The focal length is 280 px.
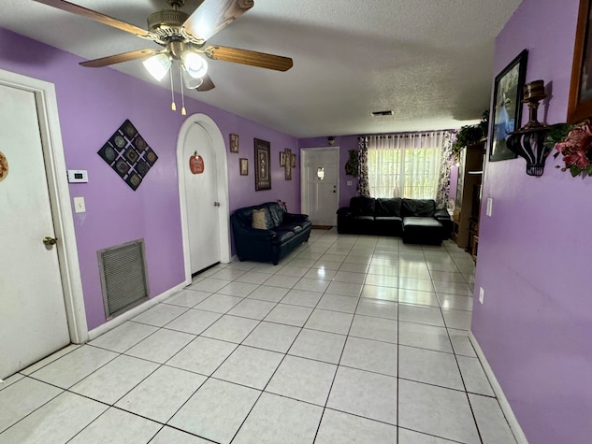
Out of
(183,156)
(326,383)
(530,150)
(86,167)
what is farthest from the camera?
(183,156)

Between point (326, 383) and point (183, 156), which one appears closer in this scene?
point (326, 383)

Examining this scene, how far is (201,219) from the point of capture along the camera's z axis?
3.95m

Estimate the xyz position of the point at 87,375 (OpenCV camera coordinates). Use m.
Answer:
(-1.46, 1.07, 1.93)

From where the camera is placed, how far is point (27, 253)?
2.02 m

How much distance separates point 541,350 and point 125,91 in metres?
3.52

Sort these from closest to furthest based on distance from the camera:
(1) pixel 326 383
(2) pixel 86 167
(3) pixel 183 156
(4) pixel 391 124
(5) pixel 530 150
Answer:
1. (5) pixel 530 150
2. (1) pixel 326 383
3. (2) pixel 86 167
4. (3) pixel 183 156
5. (4) pixel 391 124

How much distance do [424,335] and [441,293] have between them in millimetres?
1034

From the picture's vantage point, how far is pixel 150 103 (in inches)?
113

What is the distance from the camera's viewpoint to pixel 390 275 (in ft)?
12.4

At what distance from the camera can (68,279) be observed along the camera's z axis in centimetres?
222

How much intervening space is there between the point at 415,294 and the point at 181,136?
130 inches

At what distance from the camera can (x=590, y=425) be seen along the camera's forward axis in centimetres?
93

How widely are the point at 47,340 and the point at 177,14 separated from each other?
251 centimetres

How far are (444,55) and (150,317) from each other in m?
3.56

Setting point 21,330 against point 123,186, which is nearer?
point 21,330

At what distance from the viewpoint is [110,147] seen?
2457 mm

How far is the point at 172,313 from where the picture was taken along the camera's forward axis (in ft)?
9.19

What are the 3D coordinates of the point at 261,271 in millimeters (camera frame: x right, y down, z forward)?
(-499, 716, 3987)

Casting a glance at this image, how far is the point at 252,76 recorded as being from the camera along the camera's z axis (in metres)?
2.67

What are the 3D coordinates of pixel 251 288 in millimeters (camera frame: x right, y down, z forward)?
(-551, 816, 3395)

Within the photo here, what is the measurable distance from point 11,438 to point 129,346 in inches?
32.4

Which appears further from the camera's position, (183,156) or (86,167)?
(183,156)
